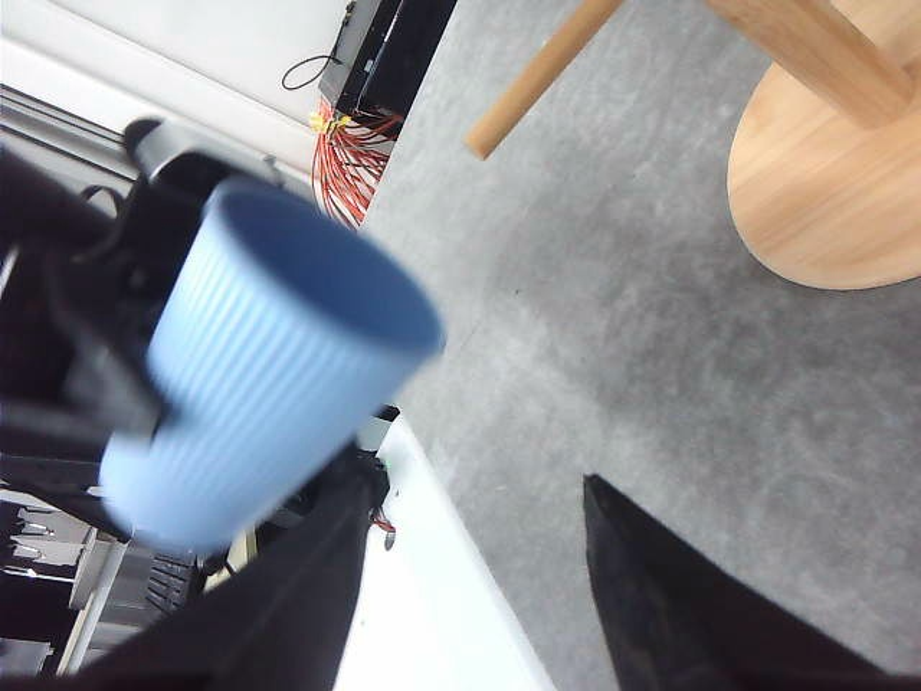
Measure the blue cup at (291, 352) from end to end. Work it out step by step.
Real size ~ 11.4 cm
Endpoints: (211, 550), (342, 229)
Size in pixels = sqrt((342 - 211)**2 + (550 - 229)**2) = 347 px
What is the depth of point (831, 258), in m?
0.263
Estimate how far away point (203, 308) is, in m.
0.166
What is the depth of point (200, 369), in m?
0.171
